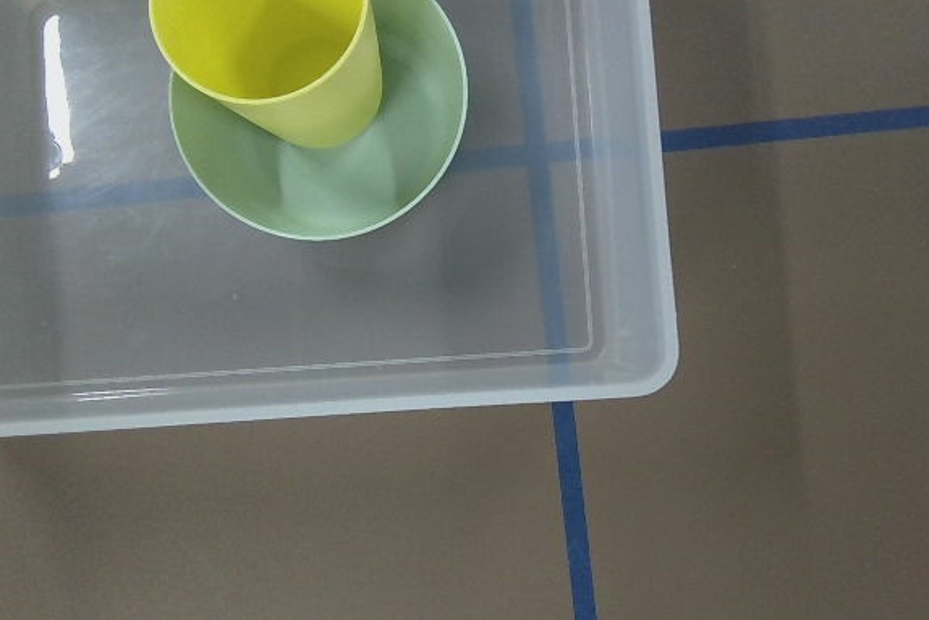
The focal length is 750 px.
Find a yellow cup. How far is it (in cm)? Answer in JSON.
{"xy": [261, 10], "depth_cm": 31.7}
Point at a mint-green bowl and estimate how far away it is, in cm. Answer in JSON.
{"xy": [293, 191], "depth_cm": 34.2}
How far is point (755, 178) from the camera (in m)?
0.348
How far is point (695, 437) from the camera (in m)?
0.342
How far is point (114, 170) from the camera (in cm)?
34.4
